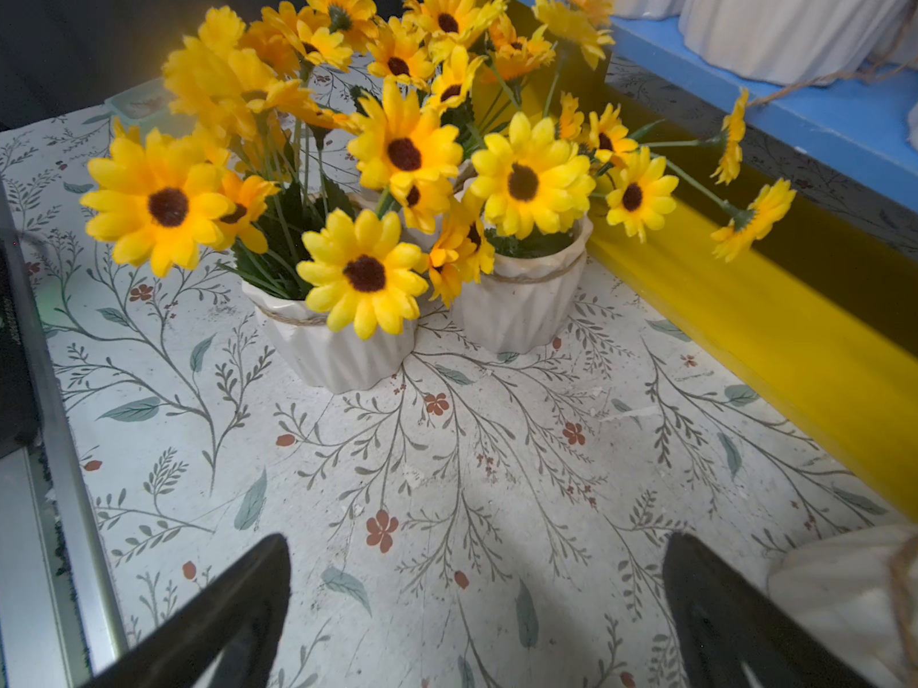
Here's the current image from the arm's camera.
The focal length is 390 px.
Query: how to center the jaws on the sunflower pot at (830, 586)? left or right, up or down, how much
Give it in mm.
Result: Right: 150 mm / down: 78 mm.
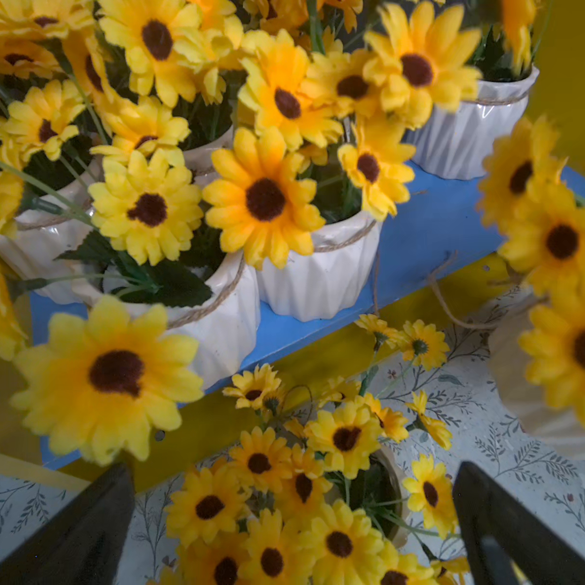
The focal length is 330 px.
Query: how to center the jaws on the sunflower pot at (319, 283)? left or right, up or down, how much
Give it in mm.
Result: Right: 16 mm / up: 6 mm.
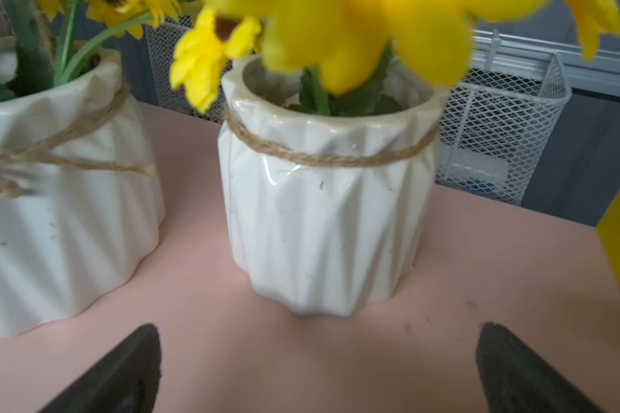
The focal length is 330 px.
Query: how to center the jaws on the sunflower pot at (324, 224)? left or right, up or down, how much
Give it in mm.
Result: Left: 1 mm / up: 20 mm.
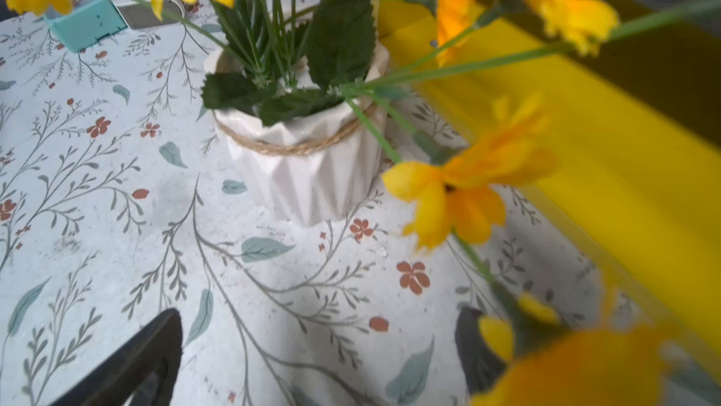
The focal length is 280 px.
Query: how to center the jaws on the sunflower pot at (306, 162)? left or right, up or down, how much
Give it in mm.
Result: Left: 9 mm / up: 34 mm.
